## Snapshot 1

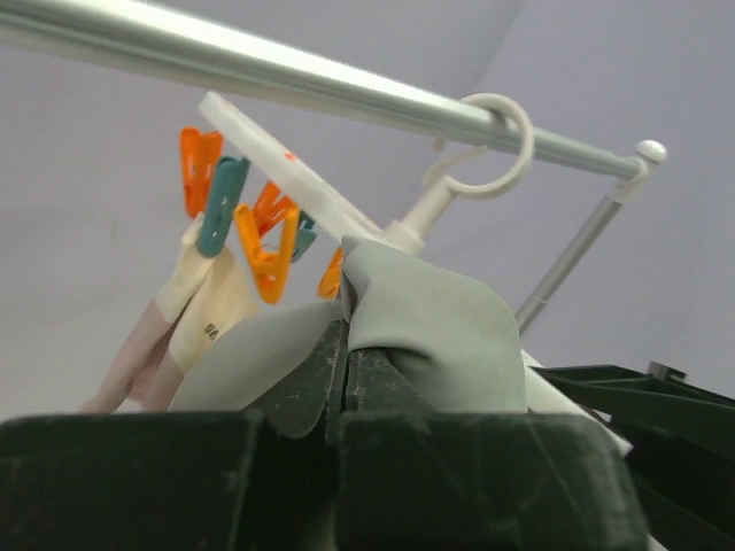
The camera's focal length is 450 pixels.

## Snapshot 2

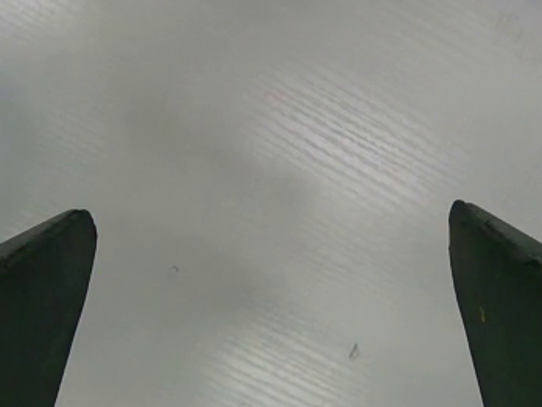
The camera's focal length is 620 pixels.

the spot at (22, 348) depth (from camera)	11.3 centimeters.
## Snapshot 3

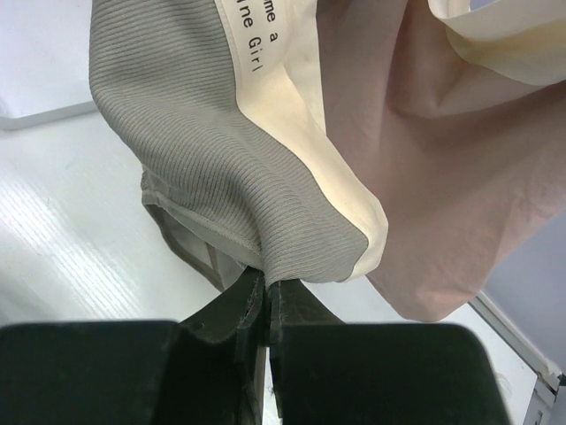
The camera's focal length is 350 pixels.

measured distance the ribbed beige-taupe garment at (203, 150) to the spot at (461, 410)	12.0 centimeters.
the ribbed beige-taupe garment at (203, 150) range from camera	13.2 centimeters.
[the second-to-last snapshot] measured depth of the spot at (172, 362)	28.9 centimeters.
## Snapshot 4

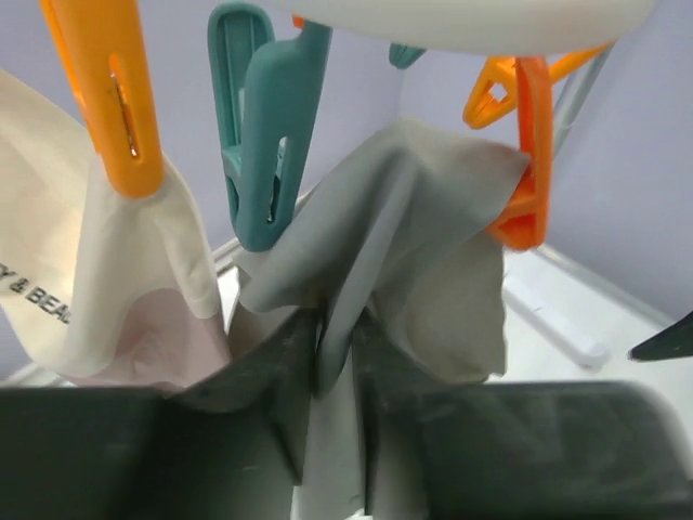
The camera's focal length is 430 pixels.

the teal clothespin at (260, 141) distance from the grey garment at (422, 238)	5.5 centimeters.
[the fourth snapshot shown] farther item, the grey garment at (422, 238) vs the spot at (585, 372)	The spot at (585, 372).
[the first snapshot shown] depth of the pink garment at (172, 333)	25.7 centimeters.
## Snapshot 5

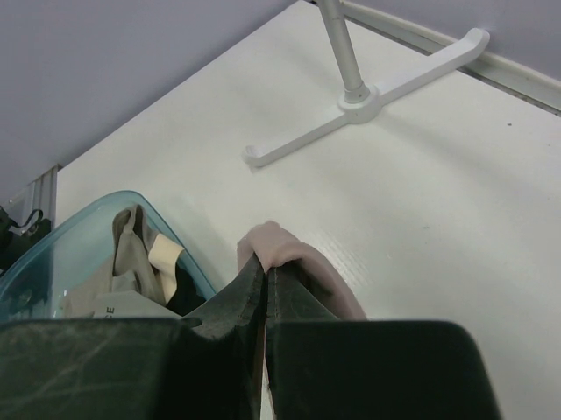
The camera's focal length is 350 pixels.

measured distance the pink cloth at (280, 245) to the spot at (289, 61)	60.8 centimeters.
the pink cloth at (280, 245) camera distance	13.0 centimeters.
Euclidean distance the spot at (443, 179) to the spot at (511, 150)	7.8 centimeters.
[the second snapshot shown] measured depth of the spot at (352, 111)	28.2 centimeters.
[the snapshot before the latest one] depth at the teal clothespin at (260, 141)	10.1 centimeters.
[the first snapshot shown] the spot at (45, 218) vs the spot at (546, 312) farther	The spot at (546, 312).
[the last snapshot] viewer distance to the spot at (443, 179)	38.9 centimeters.
